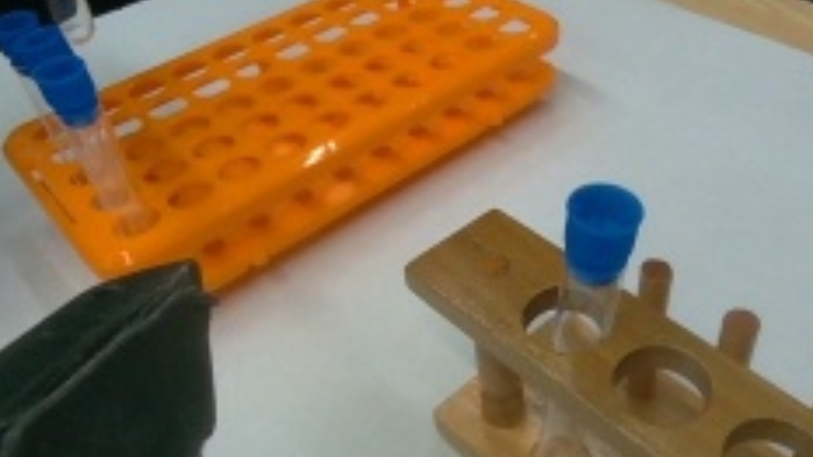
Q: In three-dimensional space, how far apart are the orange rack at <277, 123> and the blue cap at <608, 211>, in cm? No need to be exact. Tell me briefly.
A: 22 cm or so.
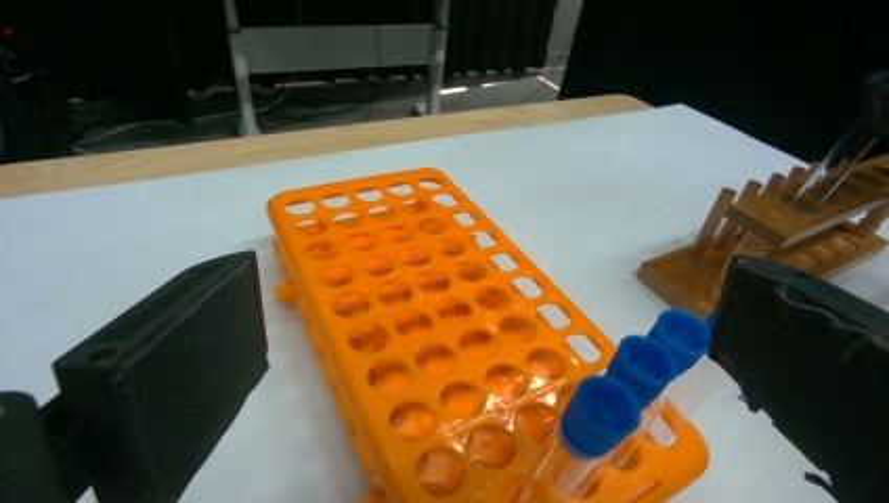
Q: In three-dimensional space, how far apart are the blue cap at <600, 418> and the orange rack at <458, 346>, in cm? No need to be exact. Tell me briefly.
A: 10 cm or so.
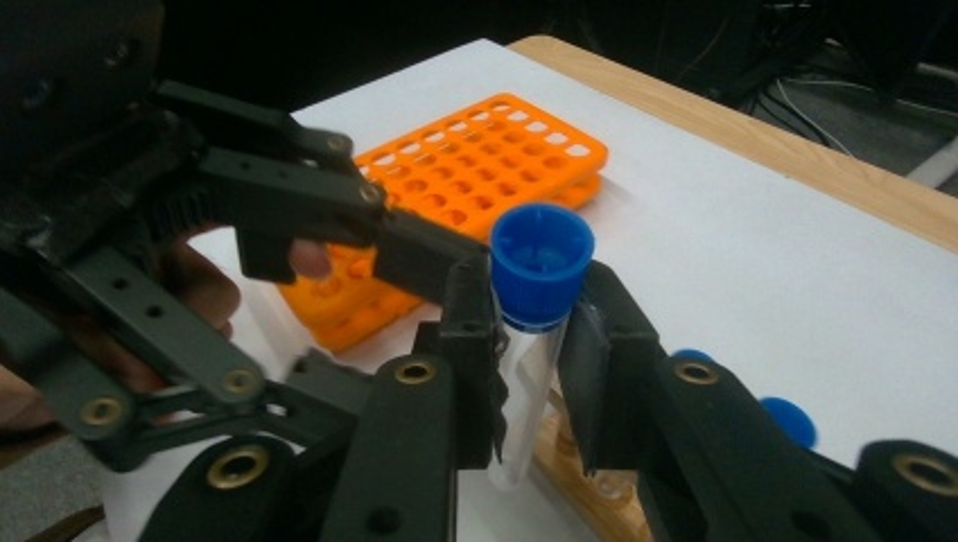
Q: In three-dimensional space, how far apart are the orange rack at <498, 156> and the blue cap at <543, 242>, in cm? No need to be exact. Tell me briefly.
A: 30 cm or so.
